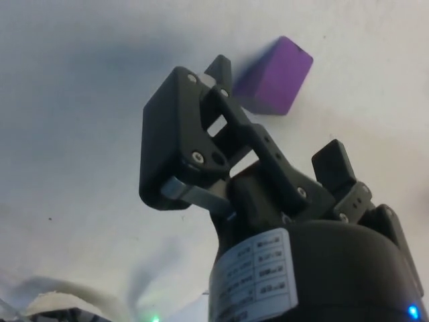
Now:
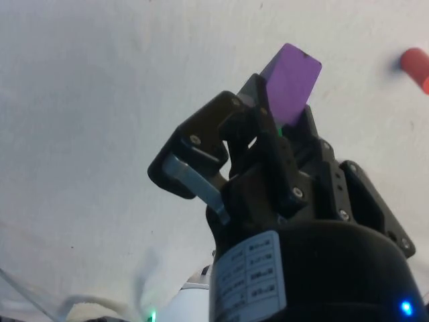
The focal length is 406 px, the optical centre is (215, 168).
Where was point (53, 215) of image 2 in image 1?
[29, 170]
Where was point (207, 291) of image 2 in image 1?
hidden
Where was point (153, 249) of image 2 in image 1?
[177, 239]
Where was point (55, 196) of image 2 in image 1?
[38, 141]
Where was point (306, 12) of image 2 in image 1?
out of view
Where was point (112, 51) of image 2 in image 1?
out of view
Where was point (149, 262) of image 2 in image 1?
[165, 255]
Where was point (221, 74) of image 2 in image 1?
out of view
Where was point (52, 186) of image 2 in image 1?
[36, 122]
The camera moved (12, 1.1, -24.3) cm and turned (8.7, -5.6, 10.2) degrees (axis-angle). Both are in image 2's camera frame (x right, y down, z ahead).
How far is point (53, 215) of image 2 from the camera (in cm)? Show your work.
In image 1: (29, 170)
Lens distortion: small
Without the rotation = (29, 170) rotated by (-8.7, 5.6, -10.2) degrees = (81, 260)
Shift in y = 260 - 215 = 45 px
Pixels from centre = 260 - 168 = 92 px
Depth = (focal length * move down - pixels from centre * move ahead) / shift = (406 * 1.1 - 92 * (-24.3)) / 45 = (446.6 - (-2235.6)) / 45 = 2682.2 / 45 = 59.6 cm
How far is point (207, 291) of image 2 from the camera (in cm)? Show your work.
In image 1: hidden, so can't triangulate
Estimated depth ≈ 70.2 cm
